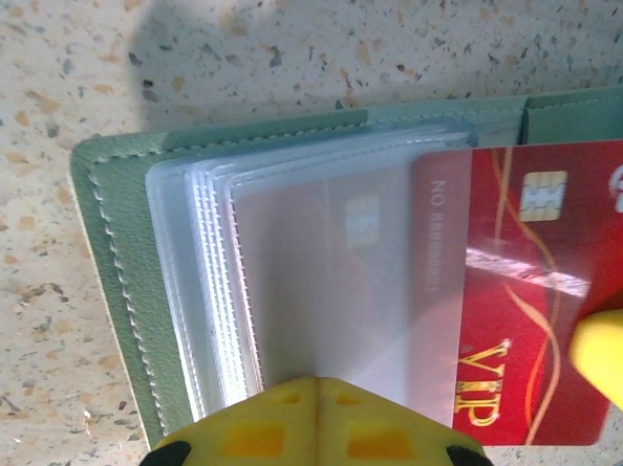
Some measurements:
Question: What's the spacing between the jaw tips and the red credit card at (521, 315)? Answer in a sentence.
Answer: It measures 2.1 in.

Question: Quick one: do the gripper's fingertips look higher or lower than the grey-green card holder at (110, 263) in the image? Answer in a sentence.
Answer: The gripper's fingertips are lower in the image.

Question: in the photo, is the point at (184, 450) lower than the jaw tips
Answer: Yes.

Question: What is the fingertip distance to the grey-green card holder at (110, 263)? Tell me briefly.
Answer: Roughly 2.1 in.

